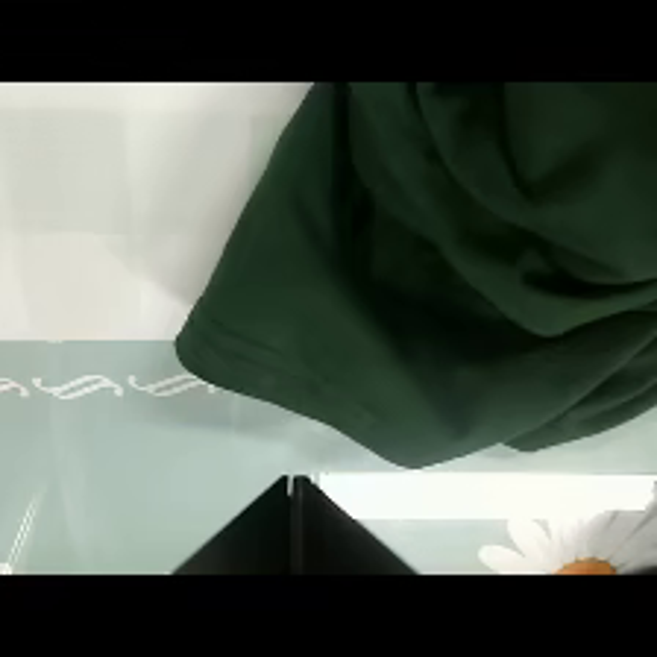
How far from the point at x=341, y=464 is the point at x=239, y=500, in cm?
The distance is about 4.9 cm.

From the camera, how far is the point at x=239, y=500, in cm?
Estimated at 30.4 cm.

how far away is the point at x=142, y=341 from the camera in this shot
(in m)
Around 0.266 m.

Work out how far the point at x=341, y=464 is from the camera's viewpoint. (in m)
Looks like 0.304 m.

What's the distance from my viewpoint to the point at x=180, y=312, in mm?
263 mm from the camera.

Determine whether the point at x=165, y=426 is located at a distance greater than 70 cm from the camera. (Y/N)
N

